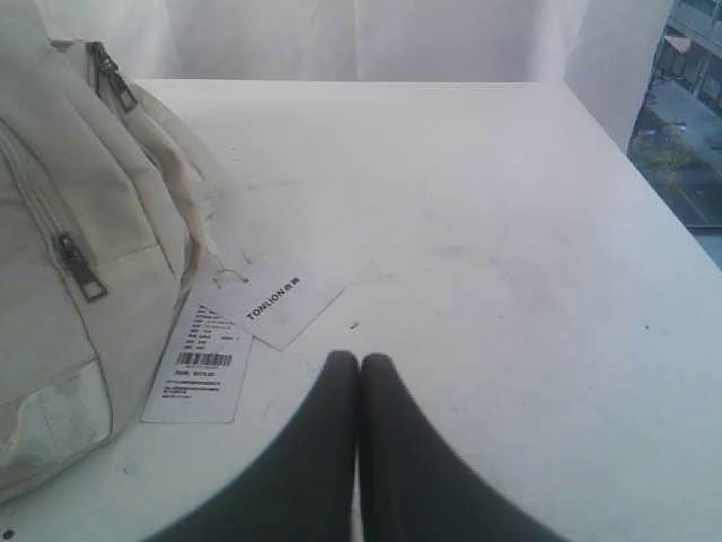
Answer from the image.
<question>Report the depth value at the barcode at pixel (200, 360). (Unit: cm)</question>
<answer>Approximately 33.1 centimetres.</answer>
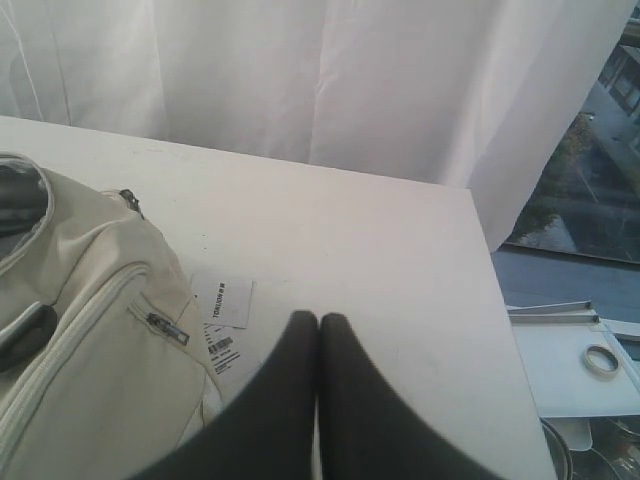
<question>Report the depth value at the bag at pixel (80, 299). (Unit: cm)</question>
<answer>Approximately 30.7 centimetres.</answer>
